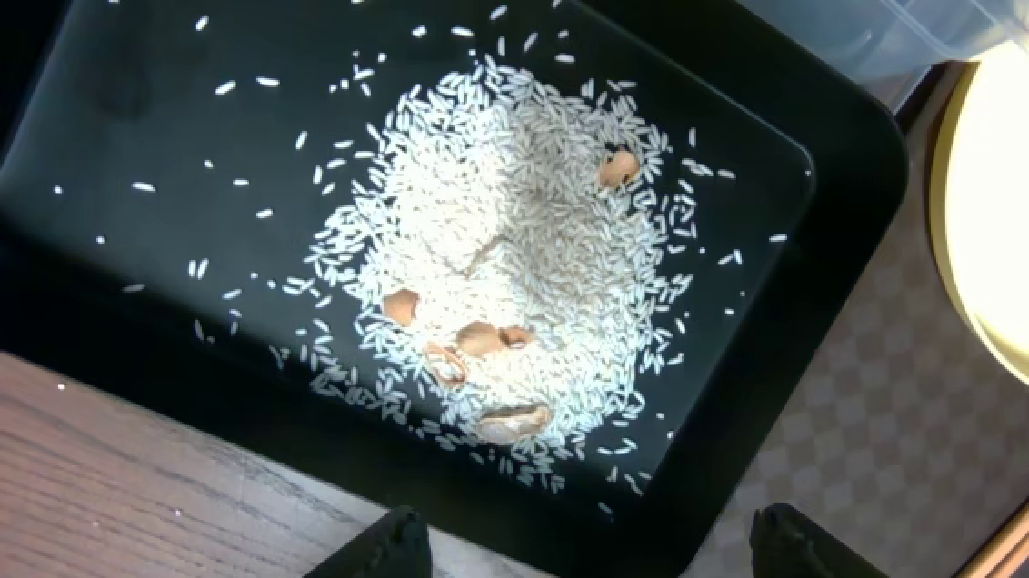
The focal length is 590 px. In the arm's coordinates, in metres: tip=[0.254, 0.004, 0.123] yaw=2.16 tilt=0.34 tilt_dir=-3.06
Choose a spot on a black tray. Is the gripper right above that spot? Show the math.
Black tray: at (115, 119)
Going straight down, the gripper lands at: (526, 363)
Gap right in the picture ≈ -0.132 m
Gap up in the picture ≈ 0.083 m
Picture right, in the arm's axes = (cos(yaw), sin(yaw)) = (cos(2.16), sin(2.16)) = (-0.556, 0.831)
Picture up, in the arm's axes = (-sin(yaw), cos(yaw)) = (-0.831, -0.556)
Move = gap right · picture right + gap up · picture up = -0.132 · (-0.556, 0.831) + 0.083 · (-0.831, -0.556) = (0.004, -0.156) m
New position = tip + move = (0.254, 0.004) + (0.004, -0.156) = (0.258, -0.152) m
Distance to move = √(0.004² + (-0.156)²) = 0.156 m
Lined up (within 0.02 m)? 0.156 ≥ 0.02, so no
